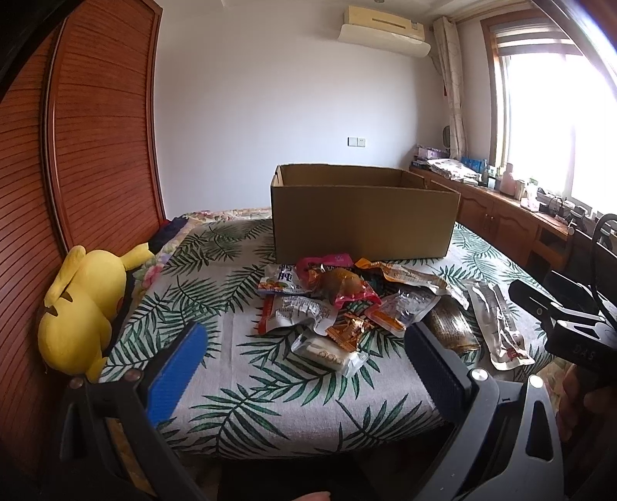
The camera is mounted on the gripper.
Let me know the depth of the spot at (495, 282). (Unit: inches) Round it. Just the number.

12

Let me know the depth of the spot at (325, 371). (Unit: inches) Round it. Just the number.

8

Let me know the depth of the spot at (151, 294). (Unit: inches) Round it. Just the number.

11

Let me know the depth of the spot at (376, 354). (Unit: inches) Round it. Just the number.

8

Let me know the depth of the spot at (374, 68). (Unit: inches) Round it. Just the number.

64

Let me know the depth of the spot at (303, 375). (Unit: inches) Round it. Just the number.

8

